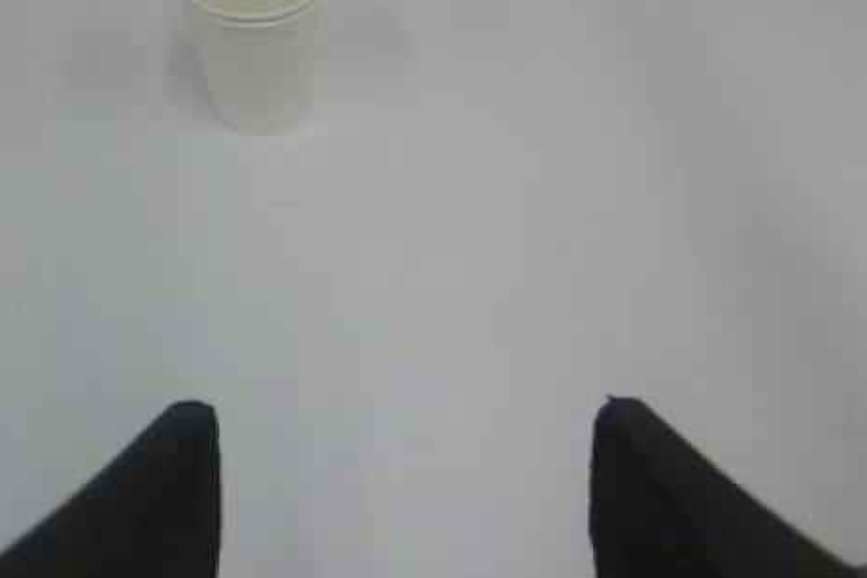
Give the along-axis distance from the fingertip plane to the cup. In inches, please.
12.4 in

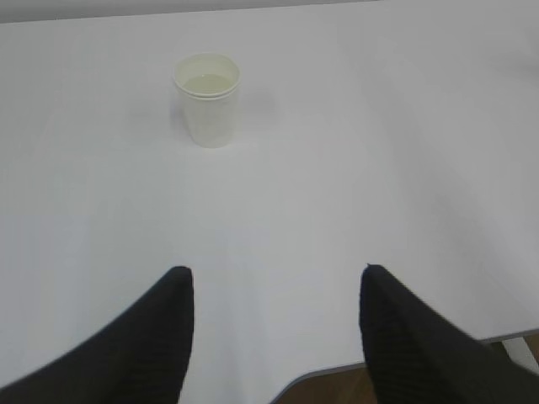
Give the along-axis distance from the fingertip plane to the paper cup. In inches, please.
12.9 in

